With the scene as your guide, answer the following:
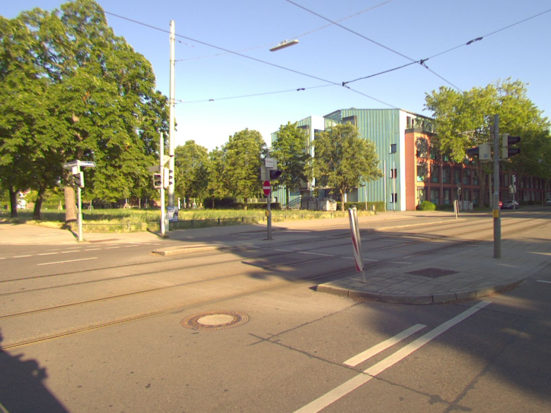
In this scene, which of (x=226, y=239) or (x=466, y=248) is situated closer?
(x=466, y=248)

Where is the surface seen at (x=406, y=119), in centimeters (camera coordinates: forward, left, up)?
(5327, -1777, 1146)

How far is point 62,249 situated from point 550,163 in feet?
239

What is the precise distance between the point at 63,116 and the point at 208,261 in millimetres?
14418

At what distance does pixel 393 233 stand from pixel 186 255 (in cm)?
1007

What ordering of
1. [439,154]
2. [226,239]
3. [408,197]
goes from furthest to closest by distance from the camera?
[439,154]
[408,197]
[226,239]

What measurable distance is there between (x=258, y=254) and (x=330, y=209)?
33.0 m

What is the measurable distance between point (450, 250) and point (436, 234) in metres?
5.37

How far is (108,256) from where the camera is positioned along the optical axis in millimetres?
12449

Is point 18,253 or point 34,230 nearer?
point 18,253

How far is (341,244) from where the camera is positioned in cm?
1380

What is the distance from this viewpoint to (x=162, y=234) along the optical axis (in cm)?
1938

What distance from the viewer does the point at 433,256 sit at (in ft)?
34.6

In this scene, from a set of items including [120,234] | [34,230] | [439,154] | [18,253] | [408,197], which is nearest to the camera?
[18,253]

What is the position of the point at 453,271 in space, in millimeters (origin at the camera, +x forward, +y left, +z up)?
(8031, -3634, -1291)

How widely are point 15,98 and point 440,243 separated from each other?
20040 mm

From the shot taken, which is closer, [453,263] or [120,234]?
[453,263]

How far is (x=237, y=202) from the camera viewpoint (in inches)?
2615

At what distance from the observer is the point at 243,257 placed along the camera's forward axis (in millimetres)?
11174

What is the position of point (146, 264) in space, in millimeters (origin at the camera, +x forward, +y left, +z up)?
(10339, 3156, -1404)

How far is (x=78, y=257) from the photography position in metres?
12.6

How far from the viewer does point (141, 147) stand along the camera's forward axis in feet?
84.3

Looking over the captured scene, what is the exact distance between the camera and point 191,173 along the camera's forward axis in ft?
209
